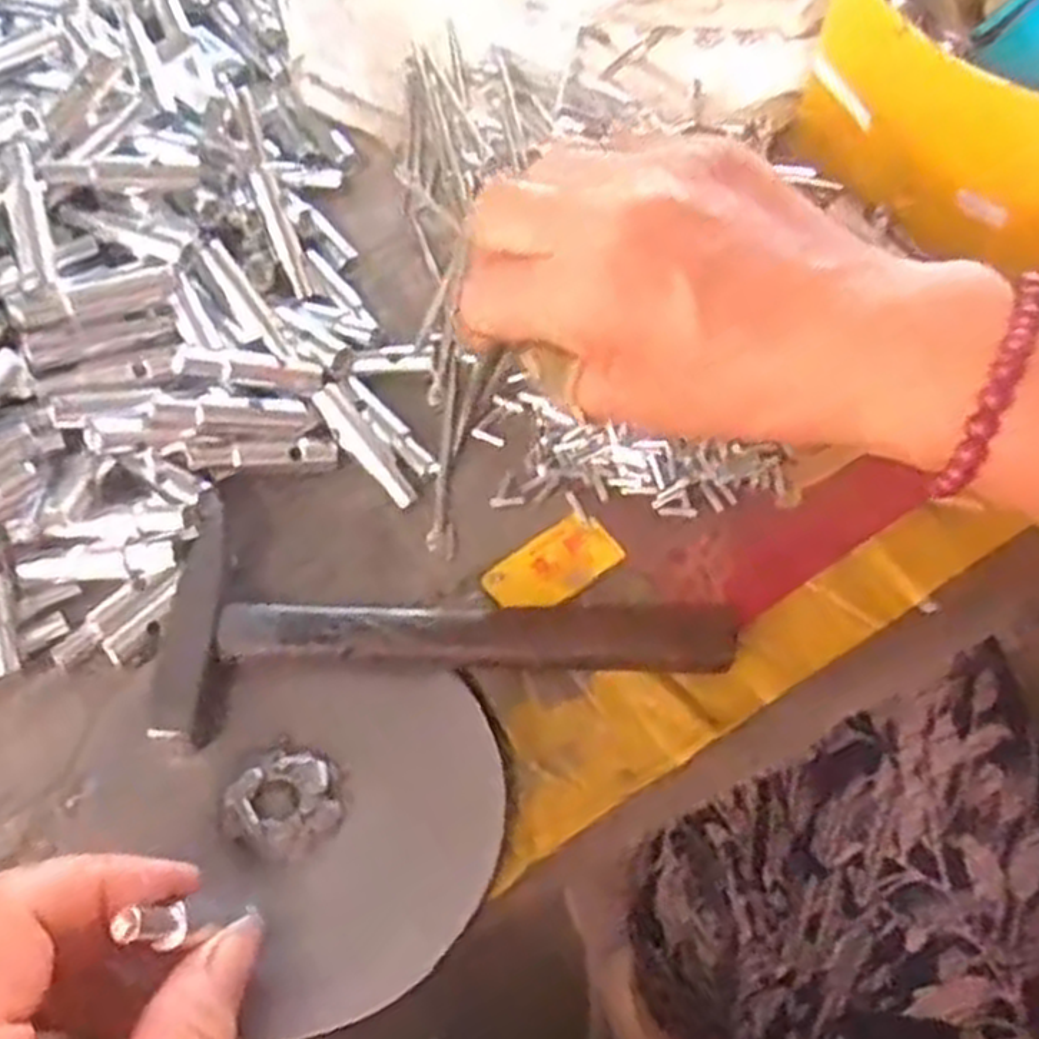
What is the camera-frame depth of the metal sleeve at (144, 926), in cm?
26.6
